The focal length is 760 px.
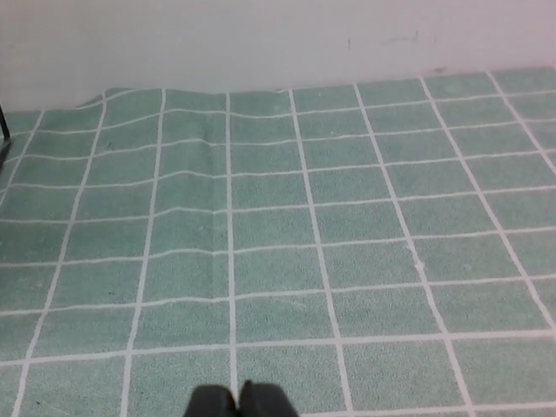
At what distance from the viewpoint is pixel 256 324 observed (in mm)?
377

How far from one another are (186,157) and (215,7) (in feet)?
0.373

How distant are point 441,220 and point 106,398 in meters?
0.216

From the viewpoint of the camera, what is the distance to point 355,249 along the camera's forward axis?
0.425 metres

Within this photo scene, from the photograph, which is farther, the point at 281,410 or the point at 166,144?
the point at 166,144

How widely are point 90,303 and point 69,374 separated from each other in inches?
1.94

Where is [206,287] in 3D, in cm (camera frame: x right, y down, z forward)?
(-3.8, 4.2, 40.0)

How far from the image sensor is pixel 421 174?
48.1 centimetres

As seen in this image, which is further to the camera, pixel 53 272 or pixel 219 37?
pixel 219 37

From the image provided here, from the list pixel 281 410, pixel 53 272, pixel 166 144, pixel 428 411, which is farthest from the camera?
pixel 166 144

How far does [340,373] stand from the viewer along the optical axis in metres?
0.352

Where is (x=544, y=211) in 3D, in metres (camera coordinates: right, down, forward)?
(0.150, 0.002, 0.451)

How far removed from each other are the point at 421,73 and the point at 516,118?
0.278ft

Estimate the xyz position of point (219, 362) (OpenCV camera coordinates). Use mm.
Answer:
(-28, 73, 356)

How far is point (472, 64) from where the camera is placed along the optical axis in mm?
584

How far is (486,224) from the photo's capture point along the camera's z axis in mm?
441

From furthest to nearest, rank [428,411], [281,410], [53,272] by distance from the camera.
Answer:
[53,272] → [428,411] → [281,410]

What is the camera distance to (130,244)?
1.406 ft

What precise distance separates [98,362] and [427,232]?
196 millimetres

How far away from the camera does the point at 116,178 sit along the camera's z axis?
1.582 feet

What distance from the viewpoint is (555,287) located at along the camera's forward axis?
0.400 m

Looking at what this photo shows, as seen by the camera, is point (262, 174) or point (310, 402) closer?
point (310, 402)

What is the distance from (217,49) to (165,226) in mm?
170
